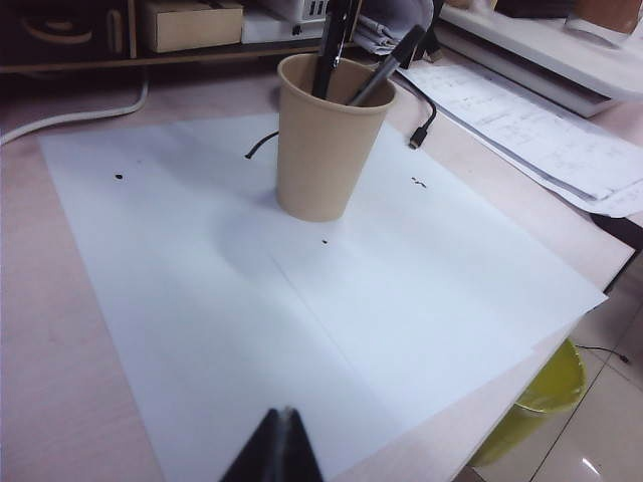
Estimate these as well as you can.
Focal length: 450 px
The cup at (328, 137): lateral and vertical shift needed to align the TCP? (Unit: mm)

Right: 6 mm, up: 3 mm.

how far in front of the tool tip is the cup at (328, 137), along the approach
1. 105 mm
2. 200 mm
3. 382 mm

2.

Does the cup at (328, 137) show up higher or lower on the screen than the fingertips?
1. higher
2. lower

1.

